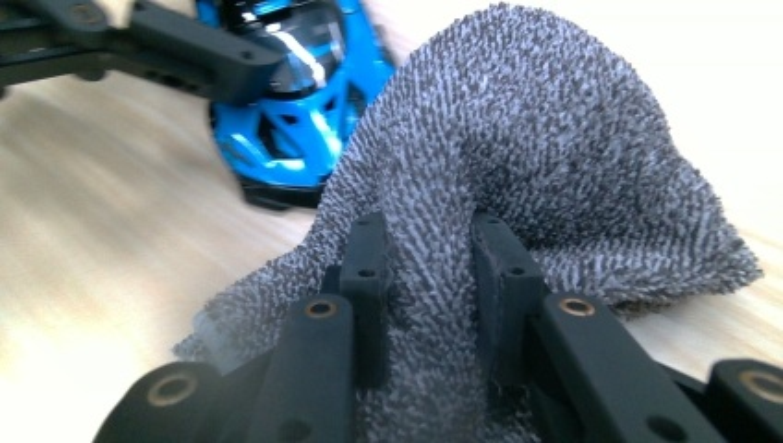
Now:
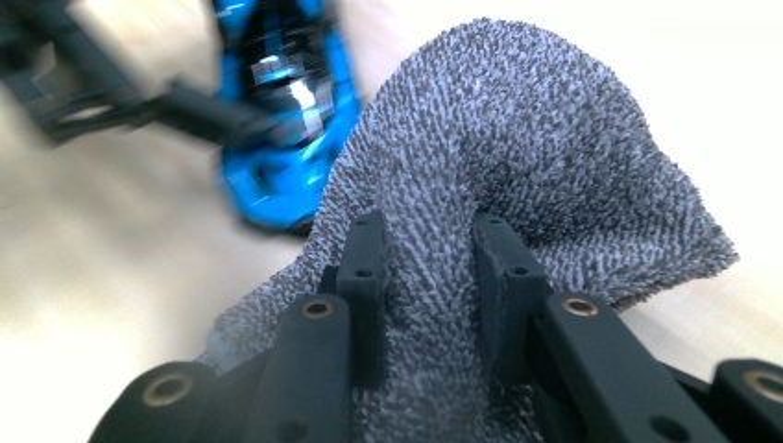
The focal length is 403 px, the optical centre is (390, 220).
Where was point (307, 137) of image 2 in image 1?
[317, 82]
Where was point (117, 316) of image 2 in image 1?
[111, 320]
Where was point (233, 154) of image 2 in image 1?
[227, 109]
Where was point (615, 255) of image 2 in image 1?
moved
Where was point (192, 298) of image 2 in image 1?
[199, 289]
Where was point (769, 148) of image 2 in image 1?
out of view
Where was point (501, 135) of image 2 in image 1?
moved
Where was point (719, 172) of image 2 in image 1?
out of view
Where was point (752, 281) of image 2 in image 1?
out of view
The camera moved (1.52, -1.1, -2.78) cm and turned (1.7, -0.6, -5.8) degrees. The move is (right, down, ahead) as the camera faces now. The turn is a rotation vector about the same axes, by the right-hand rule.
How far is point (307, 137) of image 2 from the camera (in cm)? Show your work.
In image 1: (317, 82)
Lens distortion: small
Corrected for the turn = (317, 82) rotated by (-1.7, 0.6, 5.8) degrees = (336, 89)
Shift in y = 89 − 137 = -48 px
Pixels from centre = 89 − 220 = -131 px
Depth = (focal length × move down − pixels from centre × move ahead) ÷ shift = (403 × (-1.1) − (-131) × (-2.78)) ÷ (-48) = (-443.3 − 364.18) ÷ (-48) = -807.48 ÷ (-48) = 16.8 cm
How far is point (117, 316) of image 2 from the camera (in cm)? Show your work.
In image 1: (111, 320)
Lens distortion: small
Corrected for the turn = (111, 320) rotated by (-1.7, 0.6, 5.8) degrees = (106, 303)
Shift in y = 303 − 316 = -13 px
Pixels from centre = 303 − 220 = 83 px
Depth = (focal length × move down − pixels from centre × move ahead) ÷ shift = (403 × (-1.1) − 83 × (-2.78)) ÷ (-13) = (-443.3 − (-230.74)) ÷ (-13) = -212.56 ÷ (-13) = 16.4 cm
